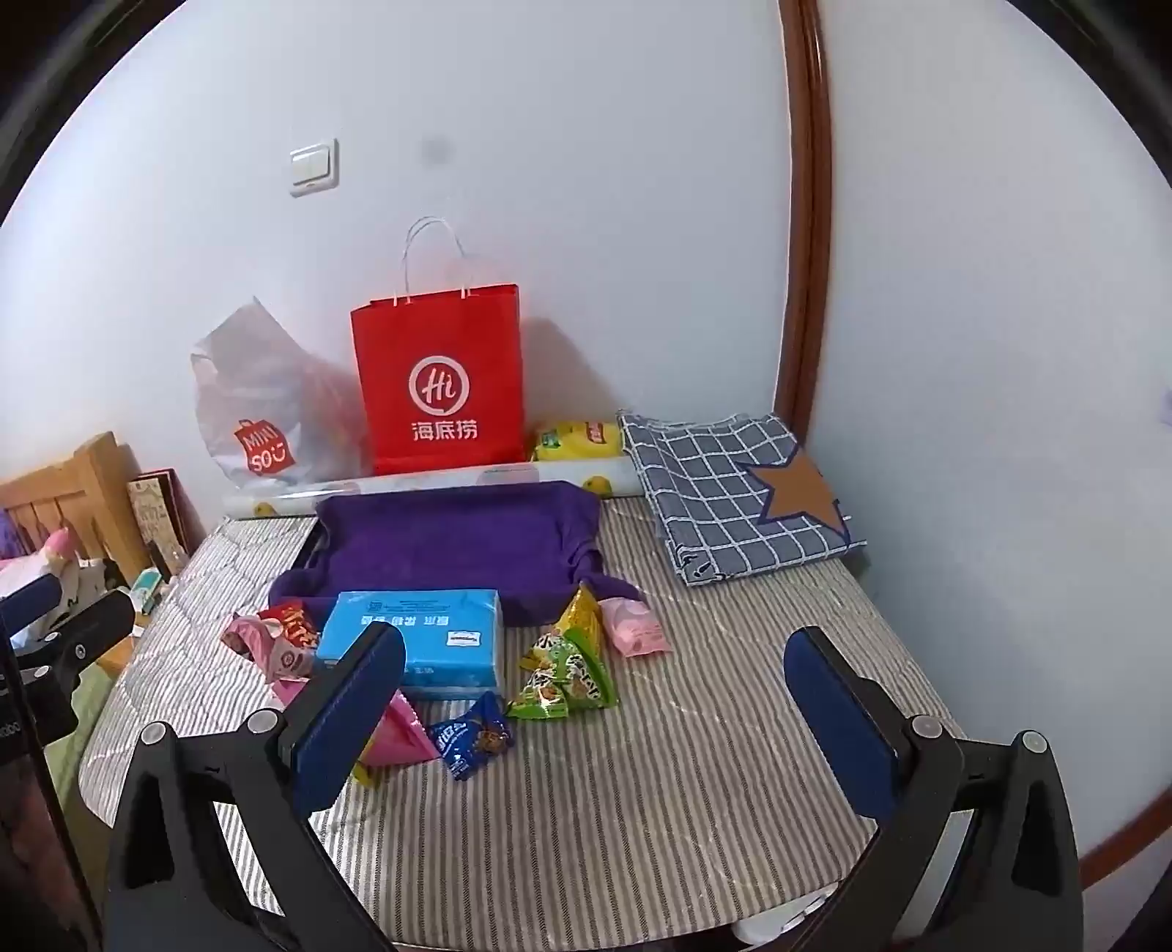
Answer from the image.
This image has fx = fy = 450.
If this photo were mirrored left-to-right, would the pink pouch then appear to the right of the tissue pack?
No

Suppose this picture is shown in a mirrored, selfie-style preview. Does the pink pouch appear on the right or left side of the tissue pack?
Left

